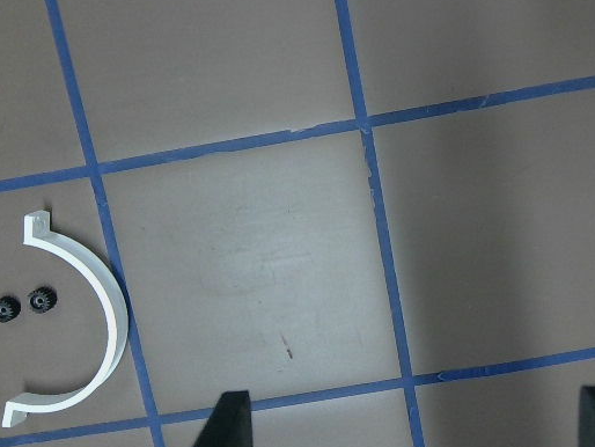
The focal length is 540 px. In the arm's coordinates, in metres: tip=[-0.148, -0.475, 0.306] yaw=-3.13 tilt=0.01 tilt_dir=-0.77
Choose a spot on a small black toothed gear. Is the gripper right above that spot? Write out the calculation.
Small black toothed gear: at (44, 298)
Going straight down, the gripper lands at: (390, 235)
Error right in the picture ≈ -0.312 m
Error up in the picture ≈ -0.050 m
Picture right, in the arm's axes = (cos(yaw), sin(yaw)) = (cos(-3.13), sin(-3.13)) = (-1.000, -0.012)
Picture up, in the arm's axes = (-sin(yaw), cos(yaw)) = (0.012, -1.000)
Move = error right × picture right + error up × picture up = -0.312 × (-1.000, -0.012) + (-0.050) × (0.012, -1.000) = (0.311, 0.054) m
Goal = tip + move = (-0.148, -0.475) + (0.311, 0.054) = (0.163, -0.421) m
Length of the move = √(0.311² + 0.054²) = 0.316 m
Lined up (within 0.02 m)? 0.316 ≥ 0.02, so no
